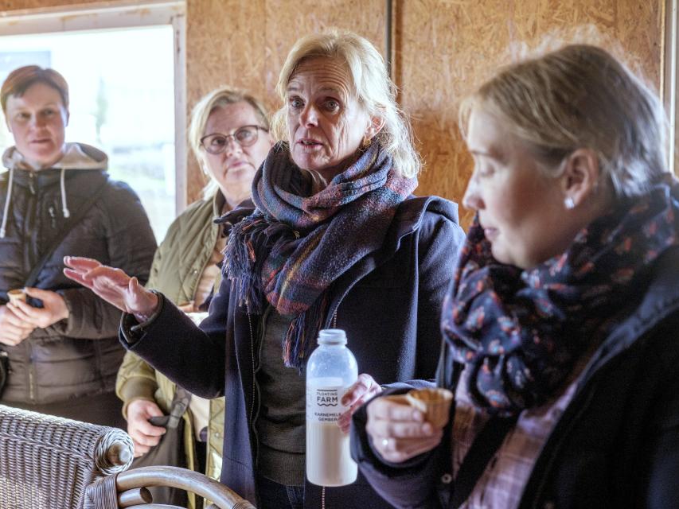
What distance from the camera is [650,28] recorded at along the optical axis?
7.22 ft

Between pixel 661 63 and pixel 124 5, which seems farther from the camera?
pixel 124 5

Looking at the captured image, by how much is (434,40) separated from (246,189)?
0.84 metres

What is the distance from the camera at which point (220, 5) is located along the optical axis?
292cm

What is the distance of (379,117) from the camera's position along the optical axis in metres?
1.68

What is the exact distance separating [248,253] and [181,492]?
936mm

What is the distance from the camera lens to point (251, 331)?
62.1 inches

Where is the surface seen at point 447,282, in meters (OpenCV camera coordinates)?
(0.22, 0.06, 1.52)

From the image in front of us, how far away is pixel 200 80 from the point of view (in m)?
2.96

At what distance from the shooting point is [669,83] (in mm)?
2199

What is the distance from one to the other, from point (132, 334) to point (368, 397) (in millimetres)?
593

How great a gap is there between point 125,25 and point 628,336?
9.29ft

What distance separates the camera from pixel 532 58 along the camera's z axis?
988 millimetres

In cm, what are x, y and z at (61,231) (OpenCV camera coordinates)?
(-92, -8, 246)

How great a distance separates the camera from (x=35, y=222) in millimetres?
2477

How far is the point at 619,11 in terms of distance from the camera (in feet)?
7.35

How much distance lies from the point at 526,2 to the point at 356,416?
5.83ft

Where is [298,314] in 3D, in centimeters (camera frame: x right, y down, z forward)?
(-8, 12, 151)

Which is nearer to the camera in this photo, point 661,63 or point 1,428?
point 1,428

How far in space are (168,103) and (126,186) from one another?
0.79 metres

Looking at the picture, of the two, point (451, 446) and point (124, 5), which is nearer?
point (451, 446)

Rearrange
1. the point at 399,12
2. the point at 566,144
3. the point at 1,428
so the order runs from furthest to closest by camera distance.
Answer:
the point at 399,12, the point at 1,428, the point at 566,144

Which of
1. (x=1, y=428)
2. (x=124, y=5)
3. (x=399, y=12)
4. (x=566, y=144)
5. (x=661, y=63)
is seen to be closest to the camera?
(x=566, y=144)
